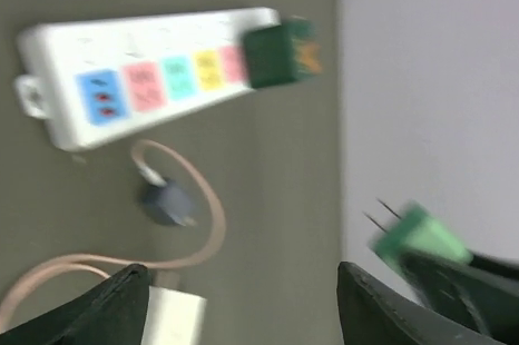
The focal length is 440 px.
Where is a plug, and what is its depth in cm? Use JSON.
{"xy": [417, 230], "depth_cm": 26.2}
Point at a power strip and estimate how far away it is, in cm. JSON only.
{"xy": [105, 80], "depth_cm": 30.6}
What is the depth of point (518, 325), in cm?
24.4
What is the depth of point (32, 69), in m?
0.281
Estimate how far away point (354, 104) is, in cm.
76.9
